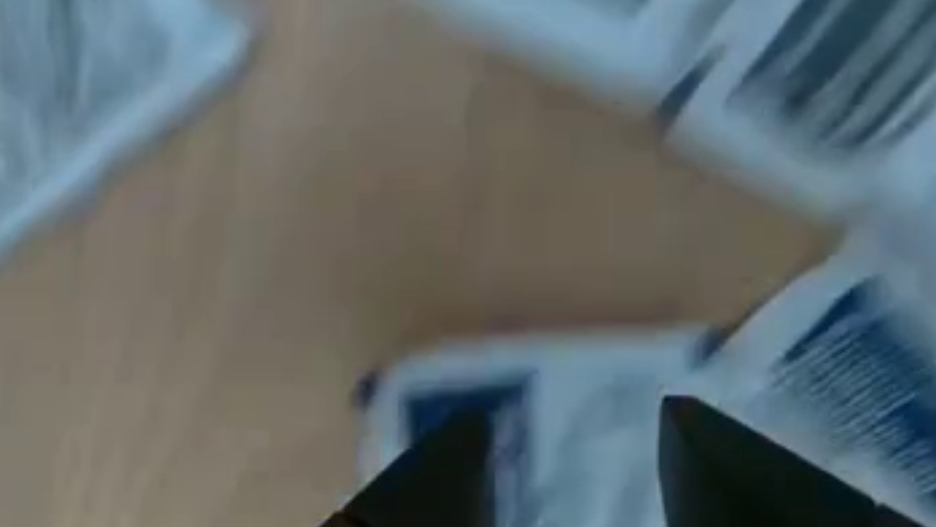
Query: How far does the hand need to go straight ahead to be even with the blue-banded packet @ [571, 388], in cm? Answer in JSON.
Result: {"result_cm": 1.7}
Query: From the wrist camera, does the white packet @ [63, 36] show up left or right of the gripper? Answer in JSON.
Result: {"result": "left"}
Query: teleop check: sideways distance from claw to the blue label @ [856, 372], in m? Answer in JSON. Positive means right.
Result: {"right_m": 0.043}
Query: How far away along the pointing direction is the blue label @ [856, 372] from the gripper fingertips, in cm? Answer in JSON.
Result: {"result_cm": 1.8}
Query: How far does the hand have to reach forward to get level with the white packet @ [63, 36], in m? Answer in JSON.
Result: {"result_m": 0.016}
